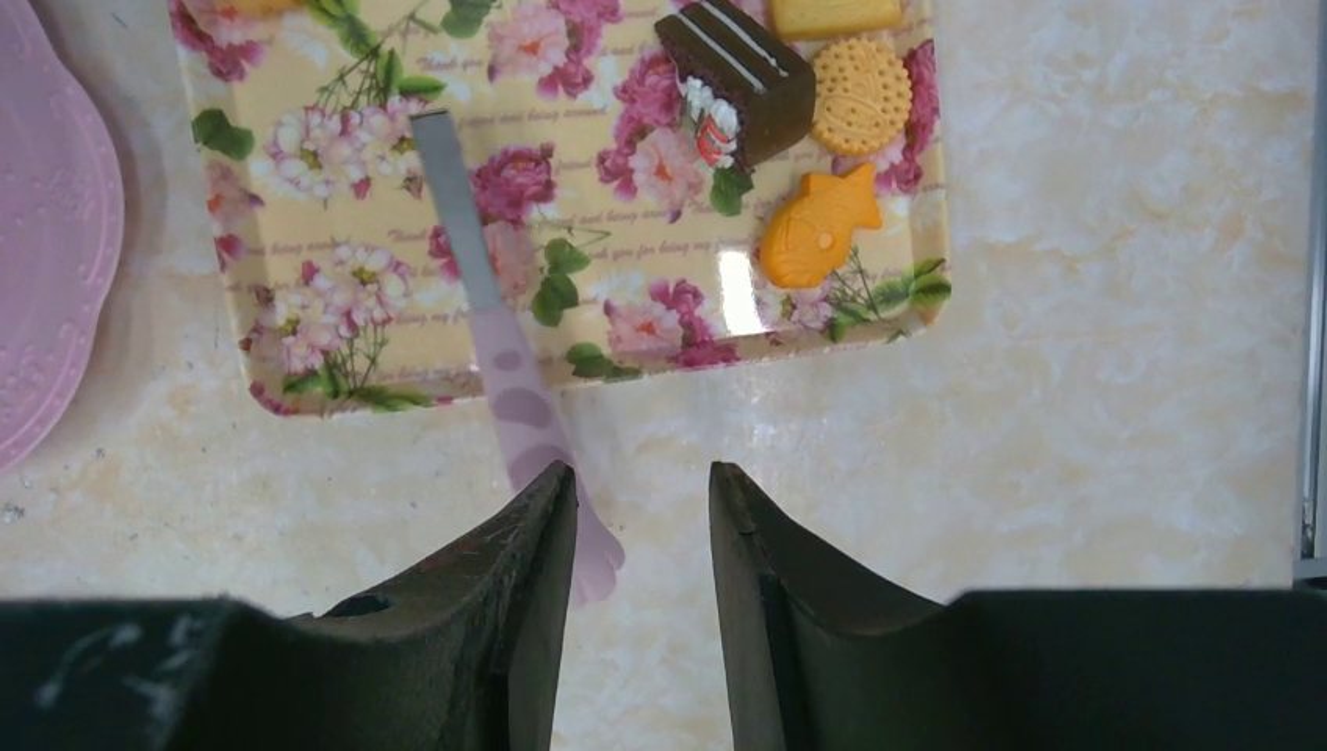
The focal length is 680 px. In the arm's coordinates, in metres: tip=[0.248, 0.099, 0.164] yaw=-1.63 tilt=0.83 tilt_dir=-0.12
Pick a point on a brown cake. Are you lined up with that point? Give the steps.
Brown cake: pixel (744, 74)
Spot straight below the gripper: (629, 412)
Offset right in the picture ≈ 0.040 m
Offset up in the picture ≈ 0.129 m
Picture right, in the arm's axes = (cos(yaw), sin(yaw)) = (cos(-1.63), sin(-1.63)) = (-0.059, -0.998)
Picture up, in the arm's axes = (-sin(yaw), cos(yaw)) = (0.998, -0.059)
Move = offset right × picture right + offset up × picture up = 0.040 × (-0.059, -0.998) + 0.129 × (0.998, -0.059) = (0.126, -0.048) m
New position = tip + move = (0.248, 0.099) + (0.126, -0.048) = (0.374, 0.051) m
Length of the move = √(0.126² + (-0.048)²) = 0.135 m
Lined up (within 0.02 m)? 0.135 ≥ 0.02, so no
